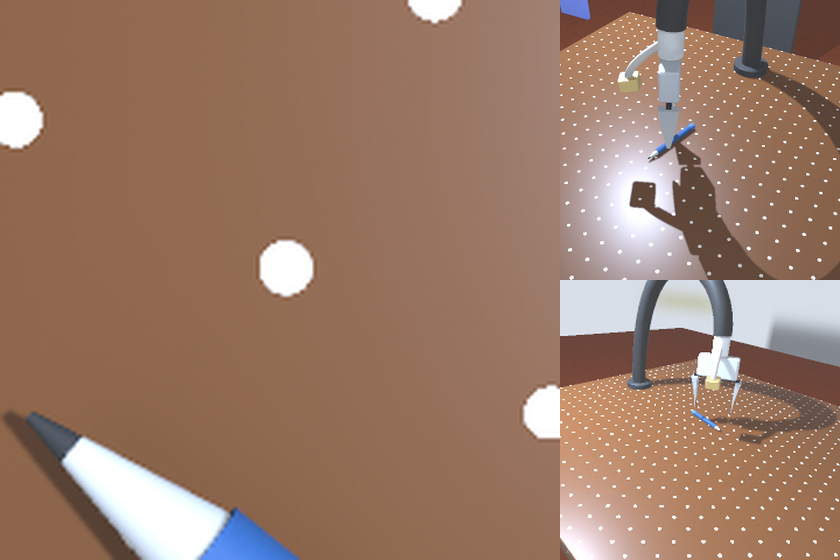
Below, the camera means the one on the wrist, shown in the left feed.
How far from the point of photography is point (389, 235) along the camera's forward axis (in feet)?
0.465

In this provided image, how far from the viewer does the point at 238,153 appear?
0.468 ft

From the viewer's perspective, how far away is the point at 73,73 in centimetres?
14.3

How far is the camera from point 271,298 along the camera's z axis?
143 millimetres

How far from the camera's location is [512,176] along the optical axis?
5.53 inches

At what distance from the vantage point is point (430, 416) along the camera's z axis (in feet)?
0.469
